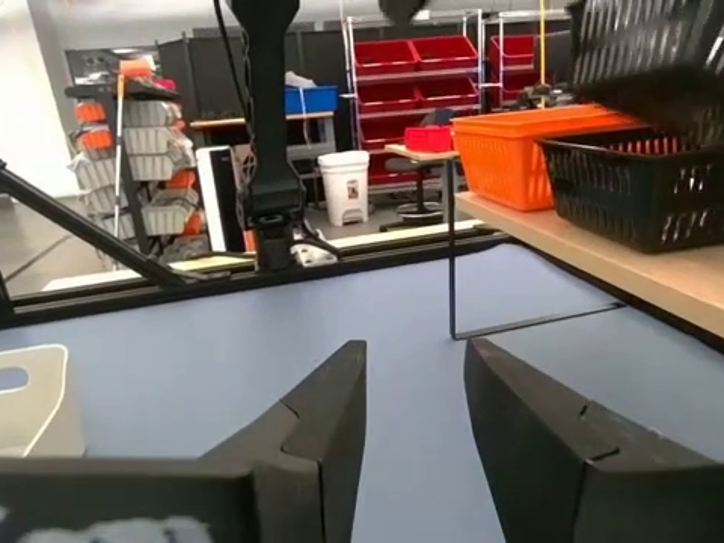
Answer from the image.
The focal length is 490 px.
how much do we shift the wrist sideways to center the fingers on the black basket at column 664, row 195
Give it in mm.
Right by 131 millimetres.
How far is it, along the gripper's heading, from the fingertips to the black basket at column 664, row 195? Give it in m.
About 0.134 metres.
